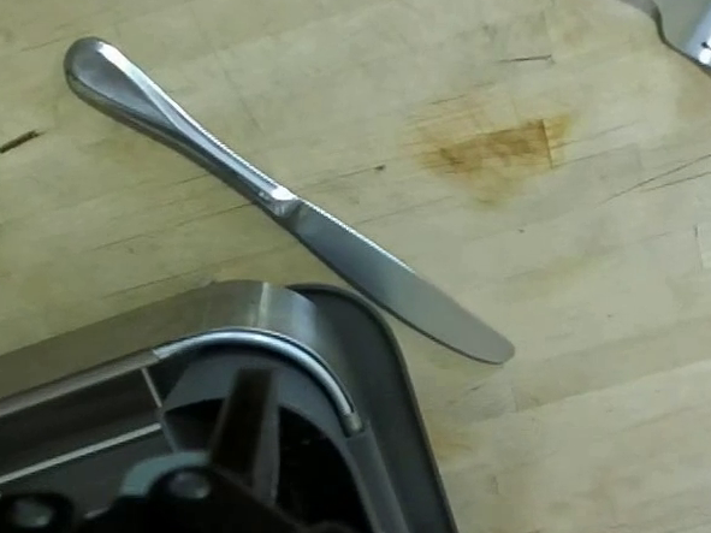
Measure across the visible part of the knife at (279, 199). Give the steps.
Physical span ≈ 24.9 cm
Edge pixels: (67, 51), (508, 358)
Apparent span = √((508 − 67)² + (358 − 51)²) = 537 px
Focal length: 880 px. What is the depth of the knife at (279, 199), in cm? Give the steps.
Depth = focal length × physical span / apparent span = 880 × 24.9 / 537 = 40.8 cm
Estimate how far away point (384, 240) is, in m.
0.419
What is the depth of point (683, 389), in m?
0.446
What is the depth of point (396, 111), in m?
0.401
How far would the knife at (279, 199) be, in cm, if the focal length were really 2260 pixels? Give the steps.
Depth = focal length × physical span / apparent span = 2260 × 24.9 / 537 = 104.8 cm
